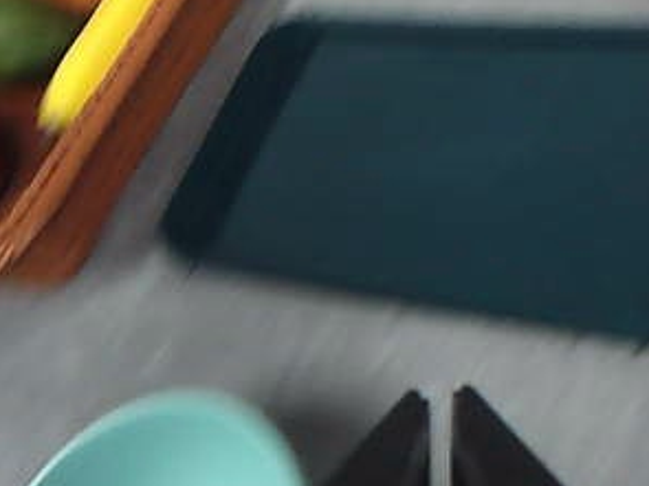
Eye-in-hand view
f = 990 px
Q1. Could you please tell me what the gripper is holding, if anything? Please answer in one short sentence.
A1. The gripper is not holding anything.

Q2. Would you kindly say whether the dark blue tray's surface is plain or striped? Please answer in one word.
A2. Plain

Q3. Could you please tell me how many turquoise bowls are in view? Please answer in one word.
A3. One

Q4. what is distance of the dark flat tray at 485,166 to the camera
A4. About 43.8 centimeters

